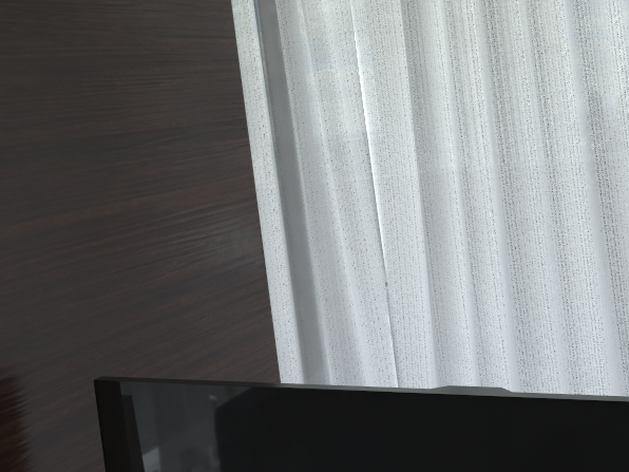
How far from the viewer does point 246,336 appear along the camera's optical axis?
201cm

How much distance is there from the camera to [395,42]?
262cm

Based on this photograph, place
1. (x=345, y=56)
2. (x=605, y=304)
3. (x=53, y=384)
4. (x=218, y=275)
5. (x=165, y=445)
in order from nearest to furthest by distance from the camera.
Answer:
1. (x=165, y=445)
2. (x=53, y=384)
3. (x=218, y=275)
4. (x=605, y=304)
5. (x=345, y=56)

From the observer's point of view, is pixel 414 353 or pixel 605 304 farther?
pixel 414 353

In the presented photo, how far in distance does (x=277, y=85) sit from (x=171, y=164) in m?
1.07

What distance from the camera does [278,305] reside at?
2.97 metres

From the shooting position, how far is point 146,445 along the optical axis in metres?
1.46

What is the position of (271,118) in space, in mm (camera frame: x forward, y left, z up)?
(2829, 131, 357)

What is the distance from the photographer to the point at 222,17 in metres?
1.97

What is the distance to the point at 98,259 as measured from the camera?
1640 millimetres

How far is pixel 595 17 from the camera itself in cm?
229

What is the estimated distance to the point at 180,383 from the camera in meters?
1.40

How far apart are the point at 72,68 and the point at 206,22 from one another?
1.35 ft

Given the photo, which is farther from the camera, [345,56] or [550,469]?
[345,56]

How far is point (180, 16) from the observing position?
6.08ft

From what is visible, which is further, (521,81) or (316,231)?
(316,231)

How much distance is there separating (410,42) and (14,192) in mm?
1340

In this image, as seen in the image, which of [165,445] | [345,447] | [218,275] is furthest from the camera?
[218,275]

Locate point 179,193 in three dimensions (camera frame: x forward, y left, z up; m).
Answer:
(1.83, 0.26, 0.08)

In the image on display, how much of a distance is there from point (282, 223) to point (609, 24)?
116cm

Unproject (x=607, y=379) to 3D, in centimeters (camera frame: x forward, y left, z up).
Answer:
(251, -77, -38)

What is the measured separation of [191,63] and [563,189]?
42.8 inches

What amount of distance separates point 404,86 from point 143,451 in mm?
1495
